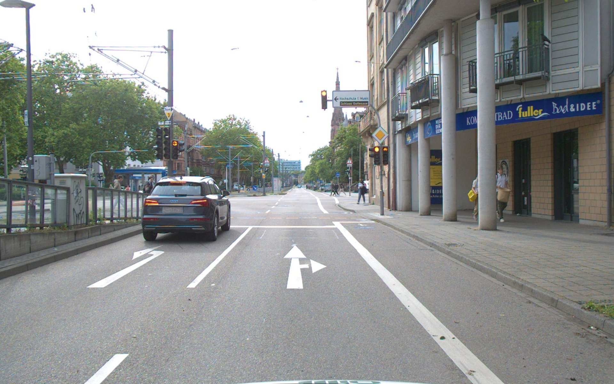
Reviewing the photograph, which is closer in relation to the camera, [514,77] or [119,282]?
[119,282]

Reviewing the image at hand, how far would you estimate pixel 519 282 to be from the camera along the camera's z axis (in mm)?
7774

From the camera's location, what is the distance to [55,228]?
460 inches

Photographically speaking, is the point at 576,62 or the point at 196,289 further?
the point at 576,62

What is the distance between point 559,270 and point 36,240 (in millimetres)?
9489

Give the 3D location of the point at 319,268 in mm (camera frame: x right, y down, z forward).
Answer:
(143, 1377, 9325)

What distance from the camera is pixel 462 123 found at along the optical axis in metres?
19.0

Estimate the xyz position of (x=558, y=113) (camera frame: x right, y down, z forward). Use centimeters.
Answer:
(760, -223, 1593)

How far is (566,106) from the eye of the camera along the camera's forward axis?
15.8m

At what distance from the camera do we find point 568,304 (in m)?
6.35

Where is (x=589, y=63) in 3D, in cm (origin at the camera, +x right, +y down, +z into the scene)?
(812, -349, 1513)

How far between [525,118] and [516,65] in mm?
1848

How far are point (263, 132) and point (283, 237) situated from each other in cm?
5058

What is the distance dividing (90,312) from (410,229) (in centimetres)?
1108

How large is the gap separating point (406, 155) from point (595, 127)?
1103cm

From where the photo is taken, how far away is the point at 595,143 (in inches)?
622

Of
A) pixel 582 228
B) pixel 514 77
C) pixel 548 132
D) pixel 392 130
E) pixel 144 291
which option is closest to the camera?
pixel 144 291

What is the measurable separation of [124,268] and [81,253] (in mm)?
2099

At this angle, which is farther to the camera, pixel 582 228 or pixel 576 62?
pixel 576 62

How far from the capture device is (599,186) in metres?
15.6

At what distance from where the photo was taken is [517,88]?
54.9ft

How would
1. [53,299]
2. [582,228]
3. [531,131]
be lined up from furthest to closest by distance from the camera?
[531,131] → [582,228] → [53,299]

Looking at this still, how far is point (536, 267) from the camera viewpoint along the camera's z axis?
863 cm
